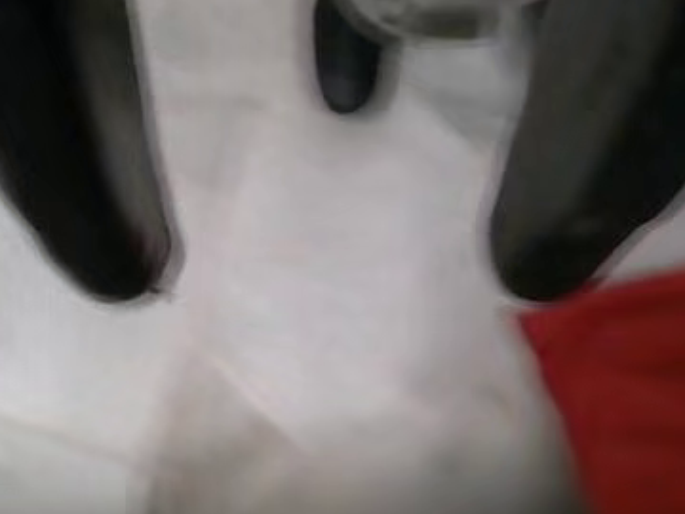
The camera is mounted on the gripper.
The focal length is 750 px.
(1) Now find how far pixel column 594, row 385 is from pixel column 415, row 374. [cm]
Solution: roughly 15.4 centimeters
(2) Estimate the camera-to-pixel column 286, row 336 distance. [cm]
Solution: roughly 65.6 centimeters
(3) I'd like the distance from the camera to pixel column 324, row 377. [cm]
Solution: roughly 66.2 centimeters
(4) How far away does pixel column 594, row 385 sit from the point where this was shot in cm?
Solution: roughly 59.5 centimeters
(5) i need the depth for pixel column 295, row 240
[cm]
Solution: roughly 65.1 centimeters
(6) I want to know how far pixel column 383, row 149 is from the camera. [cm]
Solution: roughly 65.2 centimeters
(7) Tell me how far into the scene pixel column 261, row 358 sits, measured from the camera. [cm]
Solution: roughly 65.6 centimeters
